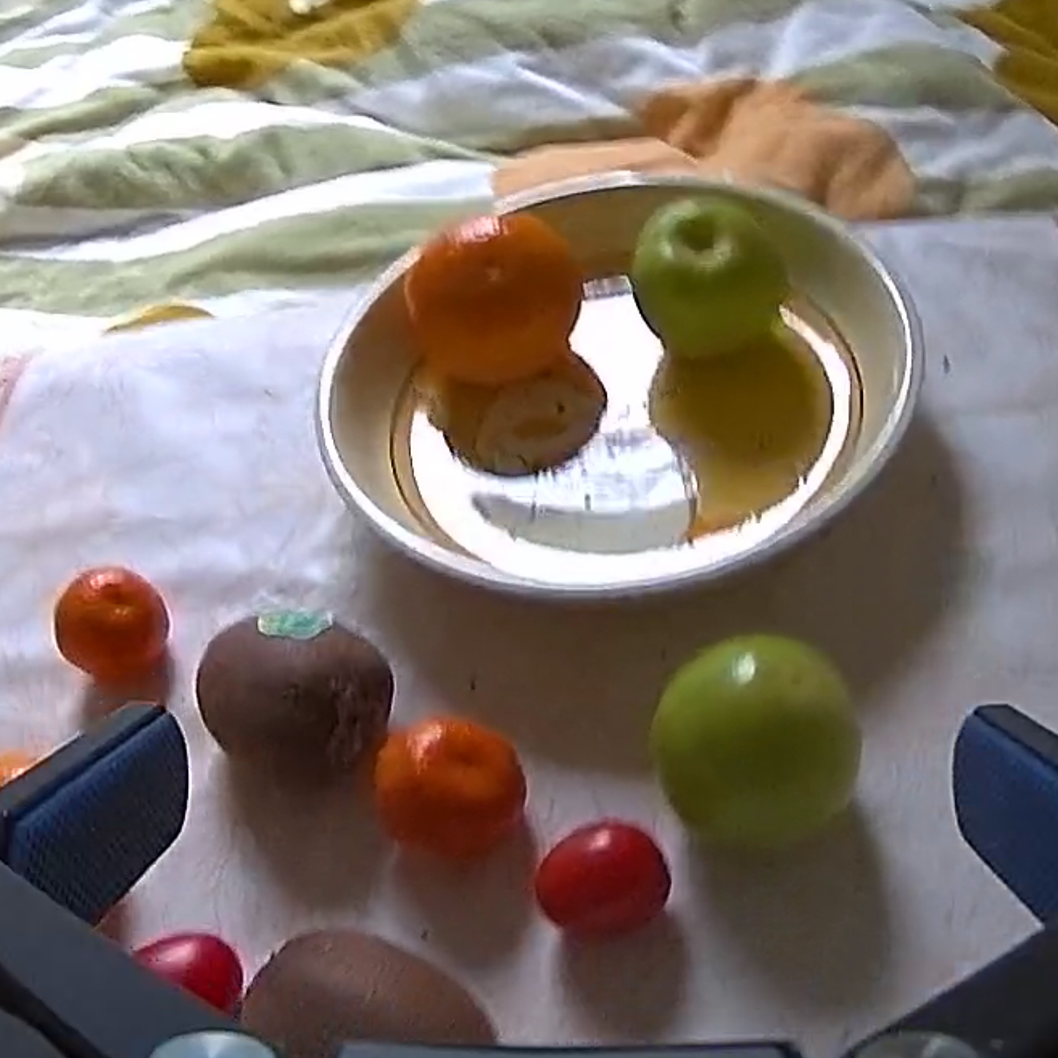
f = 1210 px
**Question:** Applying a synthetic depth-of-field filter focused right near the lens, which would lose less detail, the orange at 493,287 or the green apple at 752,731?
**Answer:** the green apple

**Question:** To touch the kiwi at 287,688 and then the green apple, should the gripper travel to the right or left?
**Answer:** right

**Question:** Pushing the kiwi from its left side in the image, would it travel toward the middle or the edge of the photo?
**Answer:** the middle

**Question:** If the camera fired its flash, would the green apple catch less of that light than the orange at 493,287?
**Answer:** no

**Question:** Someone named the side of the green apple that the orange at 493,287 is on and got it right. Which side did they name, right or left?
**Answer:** left

